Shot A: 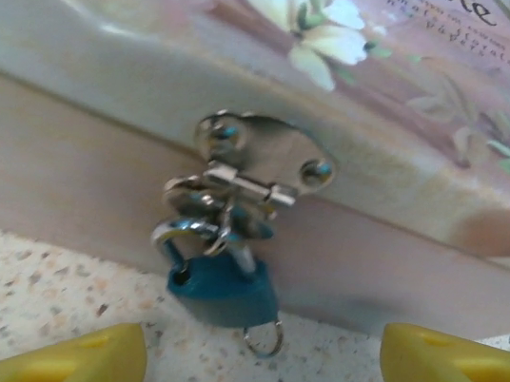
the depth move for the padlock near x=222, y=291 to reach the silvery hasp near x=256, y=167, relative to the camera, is closer
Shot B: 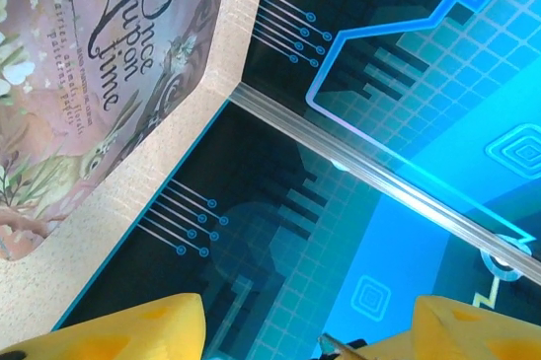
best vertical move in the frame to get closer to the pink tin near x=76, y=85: up
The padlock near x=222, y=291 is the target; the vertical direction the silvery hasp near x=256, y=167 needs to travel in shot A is down.
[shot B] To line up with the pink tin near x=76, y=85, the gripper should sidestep left.
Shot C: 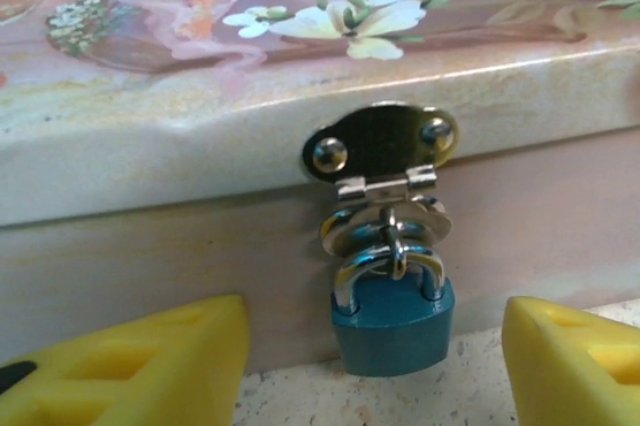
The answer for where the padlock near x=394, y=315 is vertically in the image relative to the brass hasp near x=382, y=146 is down.
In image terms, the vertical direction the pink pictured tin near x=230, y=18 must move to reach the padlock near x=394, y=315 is down.
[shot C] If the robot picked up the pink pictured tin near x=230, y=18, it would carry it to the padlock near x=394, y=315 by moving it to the right in the frame.
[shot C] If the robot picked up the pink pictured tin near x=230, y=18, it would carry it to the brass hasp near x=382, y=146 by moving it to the right in the frame.
